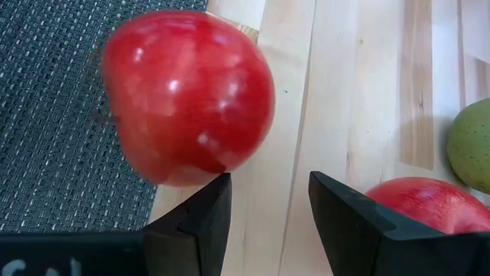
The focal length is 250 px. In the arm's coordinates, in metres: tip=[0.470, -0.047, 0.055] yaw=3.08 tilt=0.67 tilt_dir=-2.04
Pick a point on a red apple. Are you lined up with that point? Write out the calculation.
Red apple: at (426, 198)
Spot straight below the gripper: (237, 191)
Gap right in the image ≈ 0.085 m
Gap up in the image ≈ -0.007 m
Image right, in the arm's axes = (cos(yaw), sin(yaw)) = (cos(3.08), sin(3.08)) = (-0.998, 0.062)
Image up, in the arm's axes = (-sin(yaw), cos(yaw)) = (-0.062, -0.998)
Move = gap right * image right + gap up * image up = 0.085 * (-0.998, 0.062) + (-0.007) * (-0.062, -0.998) = (-0.084, 0.012) m
Goal = tip + move = (0.470, -0.047) + (-0.084, 0.012) = (0.386, -0.035) m
Length of the move = sqrt((-0.084)^2 + 0.012^2) = 0.085 m
Lined up (within 0.02 m)? 0.085 >= 0.02, so no
